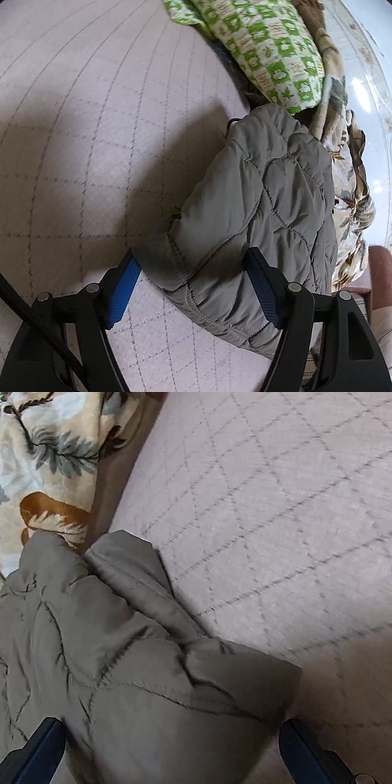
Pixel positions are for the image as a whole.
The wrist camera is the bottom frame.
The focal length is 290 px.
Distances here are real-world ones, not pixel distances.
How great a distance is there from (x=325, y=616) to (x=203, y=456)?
6.49 inches

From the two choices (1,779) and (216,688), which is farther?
(216,688)

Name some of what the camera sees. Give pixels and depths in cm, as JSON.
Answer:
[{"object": "leaf-patterned plush blanket", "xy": [47, 450], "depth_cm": 31.4}]

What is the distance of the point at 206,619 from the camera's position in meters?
0.170

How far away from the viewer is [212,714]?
9.6 centimetres

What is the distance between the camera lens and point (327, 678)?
101 millimetres

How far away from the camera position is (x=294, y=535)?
0.130 meters

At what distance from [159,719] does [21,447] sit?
41.5cm

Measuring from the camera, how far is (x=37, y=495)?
1.120ft

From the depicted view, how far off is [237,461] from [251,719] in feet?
0.512

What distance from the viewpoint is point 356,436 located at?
0.108 metres

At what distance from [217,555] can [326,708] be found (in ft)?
0.353

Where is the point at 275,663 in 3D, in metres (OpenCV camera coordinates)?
(0.033, 0.030, 0.111)

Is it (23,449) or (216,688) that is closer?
(216,688)

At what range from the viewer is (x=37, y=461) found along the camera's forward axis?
1.028 ft

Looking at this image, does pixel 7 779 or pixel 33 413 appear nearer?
pixel 7 779

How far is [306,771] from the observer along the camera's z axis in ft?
0.246

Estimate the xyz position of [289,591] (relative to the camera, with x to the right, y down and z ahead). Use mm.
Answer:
(42, 1, 126)
